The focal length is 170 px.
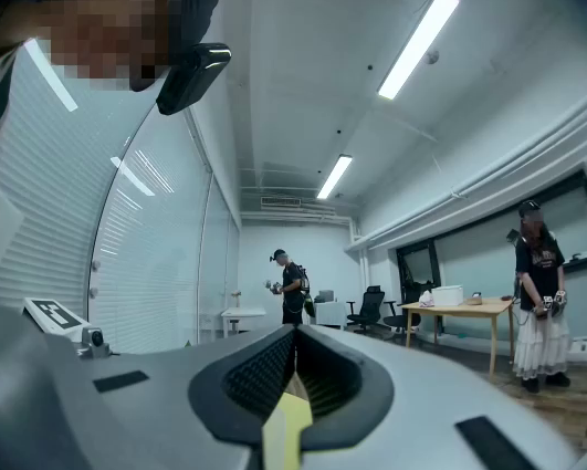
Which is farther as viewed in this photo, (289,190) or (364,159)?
(289,190)

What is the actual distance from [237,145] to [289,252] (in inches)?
91.77

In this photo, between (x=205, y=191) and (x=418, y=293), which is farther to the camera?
(x=418, y=293)

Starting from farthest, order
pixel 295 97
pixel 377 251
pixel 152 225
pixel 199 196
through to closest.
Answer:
pixel 377 251 > pixel 295 97 > pixel 199 196 > pixel 152 225

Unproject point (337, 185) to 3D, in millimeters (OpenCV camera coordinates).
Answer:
(921, -1048, 3374)

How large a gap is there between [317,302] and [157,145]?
3.231 m

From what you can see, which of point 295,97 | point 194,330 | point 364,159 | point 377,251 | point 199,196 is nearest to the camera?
point 194,330

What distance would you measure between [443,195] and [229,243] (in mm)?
3037

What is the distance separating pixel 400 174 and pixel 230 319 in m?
3.492

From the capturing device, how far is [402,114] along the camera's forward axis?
5.761ft

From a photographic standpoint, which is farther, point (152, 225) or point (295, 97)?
point (295, 97)

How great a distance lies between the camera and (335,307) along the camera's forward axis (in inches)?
114.48

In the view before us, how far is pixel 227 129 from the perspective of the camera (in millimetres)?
2009

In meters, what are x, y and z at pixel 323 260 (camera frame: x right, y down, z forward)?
(0.668, 0.567, 3.664)

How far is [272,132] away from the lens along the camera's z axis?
7.490ft

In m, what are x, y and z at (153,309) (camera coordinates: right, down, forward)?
(-0.758, 0.389, 0.696)

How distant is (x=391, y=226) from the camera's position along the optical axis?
94.87 inches

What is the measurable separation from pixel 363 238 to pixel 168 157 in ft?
10.385

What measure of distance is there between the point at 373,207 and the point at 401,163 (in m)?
1.101

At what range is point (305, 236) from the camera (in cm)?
379.6

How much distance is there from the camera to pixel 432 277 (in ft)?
7.227

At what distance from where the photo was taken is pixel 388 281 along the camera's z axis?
2.908 meters

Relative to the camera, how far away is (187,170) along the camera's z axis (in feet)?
3.722
